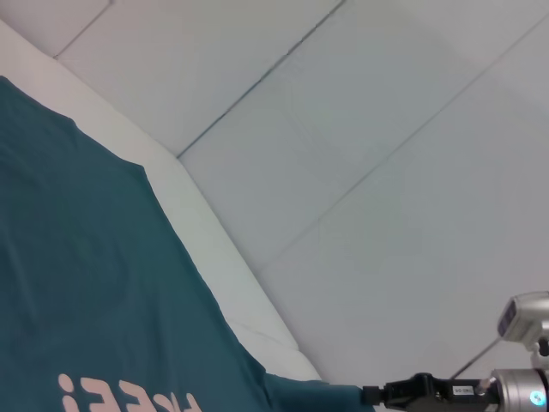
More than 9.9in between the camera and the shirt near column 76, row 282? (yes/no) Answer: yes
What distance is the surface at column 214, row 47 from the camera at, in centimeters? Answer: 110.1cm
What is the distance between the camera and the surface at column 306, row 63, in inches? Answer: 45.7in
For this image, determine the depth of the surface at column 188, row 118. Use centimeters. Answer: 119.7cm
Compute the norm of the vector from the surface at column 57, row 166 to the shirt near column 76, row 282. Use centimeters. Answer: 20.2cm
